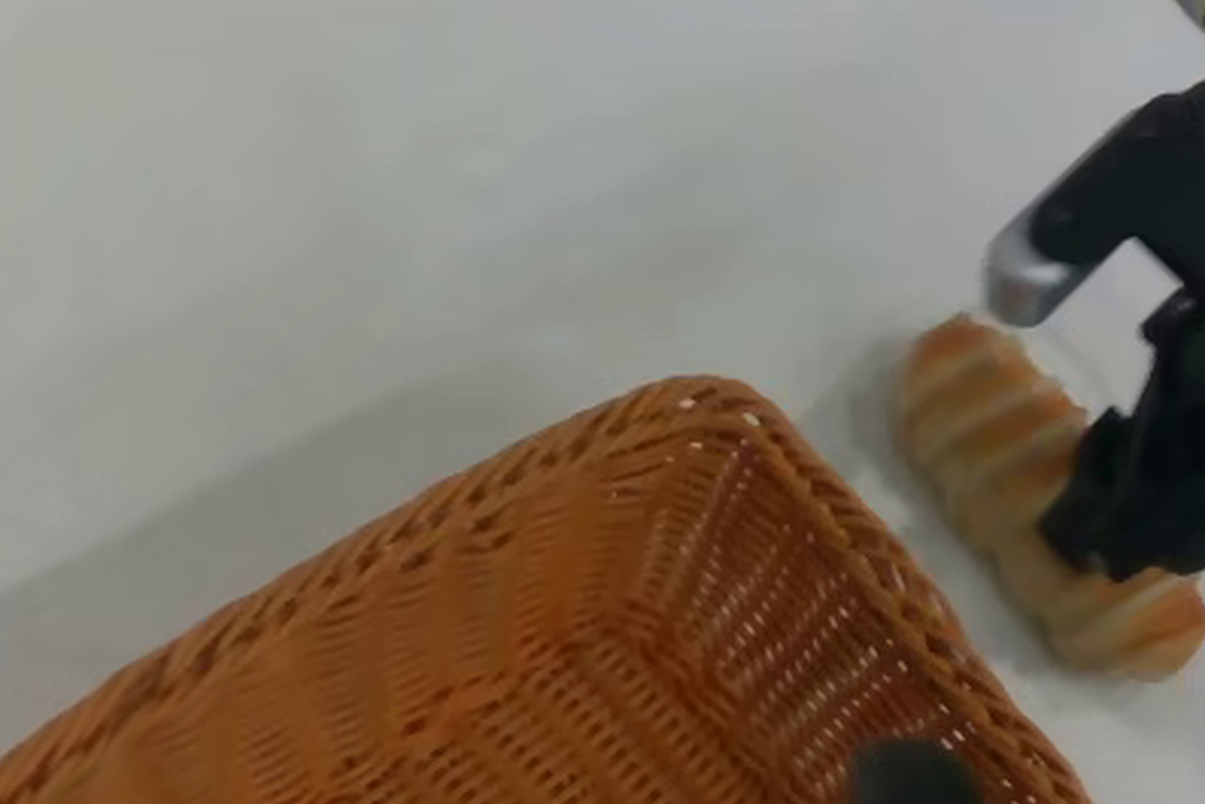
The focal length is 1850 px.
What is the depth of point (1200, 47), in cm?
82.7
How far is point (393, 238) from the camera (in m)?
0.604
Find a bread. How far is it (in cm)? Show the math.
Location: (991, 426)
Edges: (929, 331), (1154, 677)
Apparent size = √((1154 - 929)² + (677 - 331)²) = 413 px
Physical size ≈ 13.5 cm
Distance from the camera = focal length · physical size / apparent size = 1850 · 13.5 / 413 = 60.5 cm
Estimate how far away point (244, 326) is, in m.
0.566
